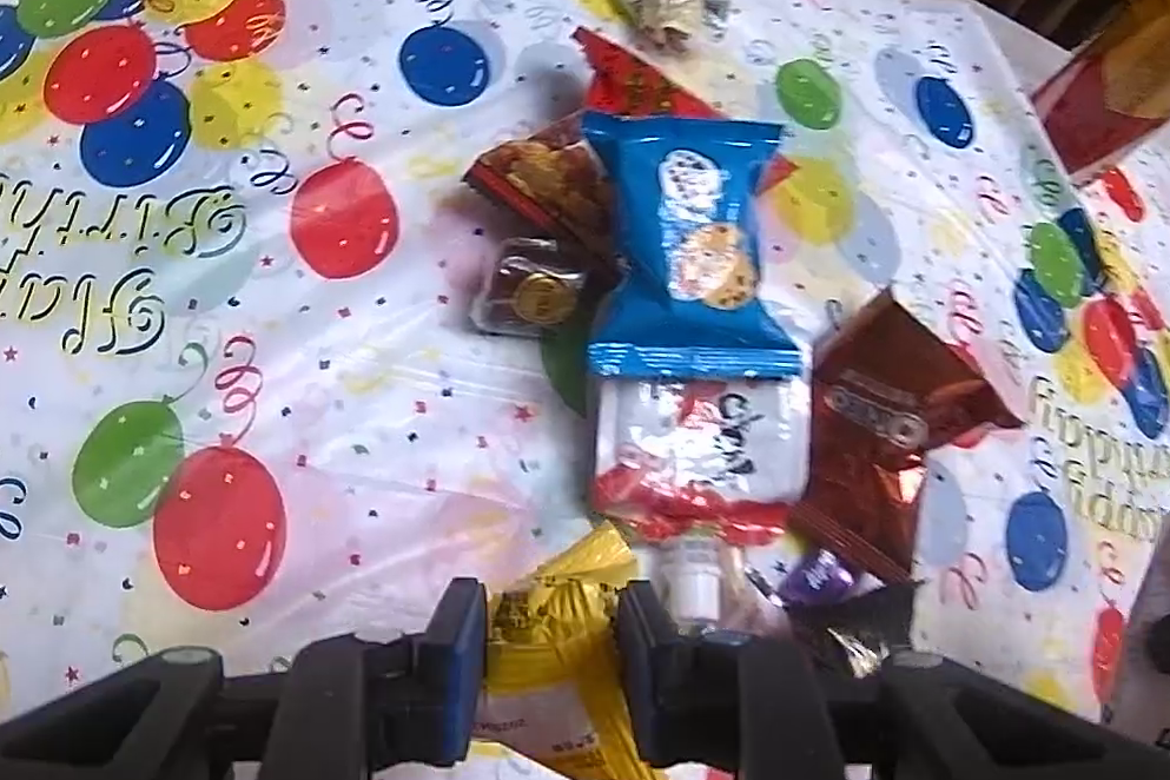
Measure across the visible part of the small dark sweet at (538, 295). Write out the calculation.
Real size ≈ 3.1 cm
Edge pixels: (492, 272), (575, 314)
Size in the image = √((575 - 492)² + (314 - 272)²) = 93 px
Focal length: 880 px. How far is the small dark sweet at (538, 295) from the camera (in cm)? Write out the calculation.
Depth = focal length · real size / size in the image = 880 · 3.1 / 93 = 29.3 cm
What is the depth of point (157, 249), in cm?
27.3
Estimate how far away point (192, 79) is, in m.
0.304
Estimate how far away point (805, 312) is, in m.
0.349
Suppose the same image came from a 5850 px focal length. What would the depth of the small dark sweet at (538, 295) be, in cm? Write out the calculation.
Depth = focal length · real size / size in the image = 5850 · 3.1 / 93 = 195.0 cm
